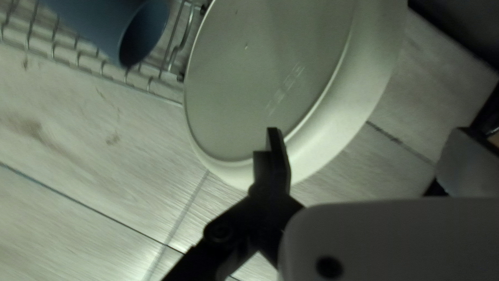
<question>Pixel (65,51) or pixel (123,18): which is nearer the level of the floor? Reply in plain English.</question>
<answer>It's pixel (65,51).</answer>
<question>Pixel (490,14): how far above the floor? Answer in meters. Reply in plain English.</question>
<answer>Its height is 0.034 metres.</answer>
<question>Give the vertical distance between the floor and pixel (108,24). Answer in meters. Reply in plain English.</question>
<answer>It's 0.105 metres up.</answer>
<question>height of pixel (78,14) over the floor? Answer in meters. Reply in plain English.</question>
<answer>It's 0.093 metres up.</answer>
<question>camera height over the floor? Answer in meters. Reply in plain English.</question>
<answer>The camera is at 0.393 metres.</answer>
